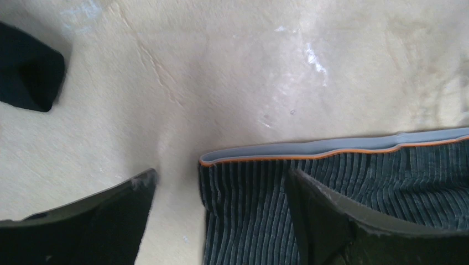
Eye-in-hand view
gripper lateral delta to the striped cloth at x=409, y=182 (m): 0.143 right
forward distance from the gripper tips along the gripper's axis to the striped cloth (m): 0.015
